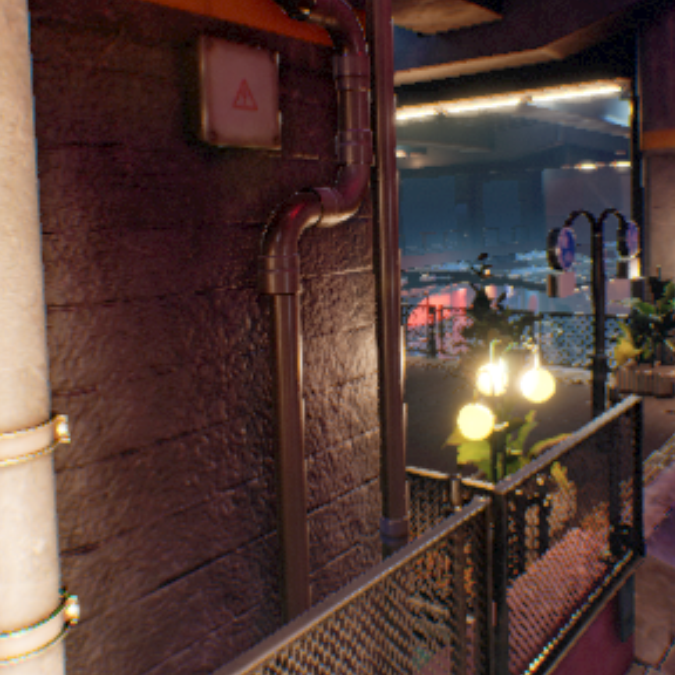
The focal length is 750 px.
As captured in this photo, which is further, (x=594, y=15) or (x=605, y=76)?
(x=605, y=76)

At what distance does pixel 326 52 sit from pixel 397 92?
15.0 metres

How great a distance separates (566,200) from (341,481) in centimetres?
5694

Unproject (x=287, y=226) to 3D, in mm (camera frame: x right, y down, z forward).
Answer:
(-294, -687, 4435)

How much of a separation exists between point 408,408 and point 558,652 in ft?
29.6

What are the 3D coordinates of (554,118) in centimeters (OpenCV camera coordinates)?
(1017, -1037, 3378)

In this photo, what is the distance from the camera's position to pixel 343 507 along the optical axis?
558 cm

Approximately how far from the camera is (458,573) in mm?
3831

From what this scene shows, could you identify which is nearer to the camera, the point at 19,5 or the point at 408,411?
the point at 19,5

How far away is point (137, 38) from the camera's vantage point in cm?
386

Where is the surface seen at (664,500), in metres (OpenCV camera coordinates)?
(3.77, 1.81, 8.75)

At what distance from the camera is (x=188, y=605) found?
4.51 meters

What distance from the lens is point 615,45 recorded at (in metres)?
15.5

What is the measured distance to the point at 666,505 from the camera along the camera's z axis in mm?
8619

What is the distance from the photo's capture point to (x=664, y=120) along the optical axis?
14.3 metres

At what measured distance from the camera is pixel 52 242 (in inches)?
144

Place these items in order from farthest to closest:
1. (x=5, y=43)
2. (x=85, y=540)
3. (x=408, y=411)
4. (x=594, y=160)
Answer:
(x=594, y=160) > (x=408, y=411) > (x=85, y=540) > (x=5, y=43)

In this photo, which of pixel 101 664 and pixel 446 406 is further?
pixel 446 406

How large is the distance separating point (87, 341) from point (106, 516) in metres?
0.92

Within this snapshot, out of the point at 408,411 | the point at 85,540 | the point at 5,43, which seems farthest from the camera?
the point at 408,411

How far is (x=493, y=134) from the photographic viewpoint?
50129 mm

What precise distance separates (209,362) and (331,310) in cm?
114

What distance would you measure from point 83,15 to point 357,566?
4157 millimetres
